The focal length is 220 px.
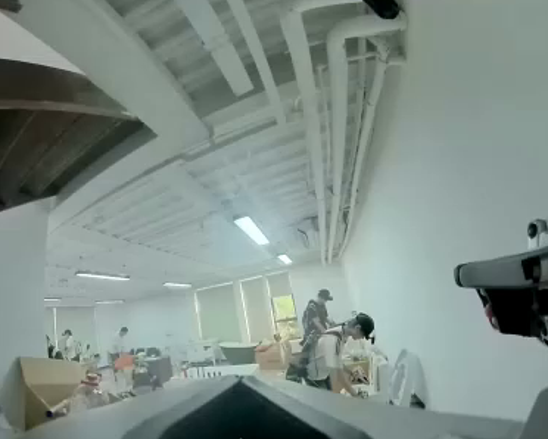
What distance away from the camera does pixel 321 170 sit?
172.6 cm

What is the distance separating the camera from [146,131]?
49.30 inches

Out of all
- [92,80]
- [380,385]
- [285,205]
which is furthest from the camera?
[285,205]

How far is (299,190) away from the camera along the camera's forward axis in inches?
107.71

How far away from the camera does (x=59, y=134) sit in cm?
78.9

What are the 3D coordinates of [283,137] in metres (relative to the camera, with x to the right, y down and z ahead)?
(0.088, -0.678, 1.861)

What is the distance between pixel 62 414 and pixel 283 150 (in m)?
2.430

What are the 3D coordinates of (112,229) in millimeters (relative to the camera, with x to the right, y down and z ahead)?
(-2062, 47, 2422)

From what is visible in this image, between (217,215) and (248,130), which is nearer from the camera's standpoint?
(248,130)

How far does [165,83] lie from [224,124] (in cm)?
44.5

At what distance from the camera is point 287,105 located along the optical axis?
5.029ft

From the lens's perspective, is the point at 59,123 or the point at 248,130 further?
the point at 248,130

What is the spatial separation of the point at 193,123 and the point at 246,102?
31.6 cm

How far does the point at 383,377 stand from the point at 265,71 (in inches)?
108.88

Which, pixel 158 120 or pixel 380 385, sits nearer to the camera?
pixel 158 120

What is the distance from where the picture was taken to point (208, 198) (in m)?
2.234

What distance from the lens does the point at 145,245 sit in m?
3.054

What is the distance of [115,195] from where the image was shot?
4.997ft

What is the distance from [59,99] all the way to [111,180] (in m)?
0.935

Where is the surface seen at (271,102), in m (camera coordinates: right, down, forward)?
(0.002, -0.595, 1.108)

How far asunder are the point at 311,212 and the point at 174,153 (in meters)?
2.415

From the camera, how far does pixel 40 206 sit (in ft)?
4.211

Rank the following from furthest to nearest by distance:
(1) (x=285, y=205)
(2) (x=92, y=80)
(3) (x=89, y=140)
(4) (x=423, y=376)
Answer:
(1) (x=285, y=205) → (4) (x=423, y=376) → (3) (x=89, y=140) → (2) (x=92, y=80)
